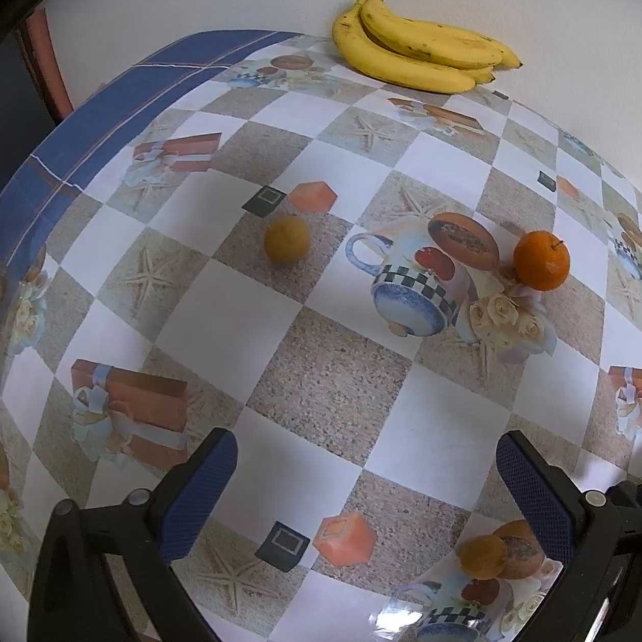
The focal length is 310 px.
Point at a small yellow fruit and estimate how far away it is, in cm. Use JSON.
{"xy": [286, 238], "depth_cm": 15.5}
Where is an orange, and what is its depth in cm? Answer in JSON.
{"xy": [542, 261], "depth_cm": 16.5}
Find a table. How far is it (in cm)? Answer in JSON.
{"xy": [328, 383], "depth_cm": 15.7}
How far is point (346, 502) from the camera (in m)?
0.14
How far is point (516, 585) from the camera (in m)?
0.13
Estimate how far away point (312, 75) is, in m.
0.24
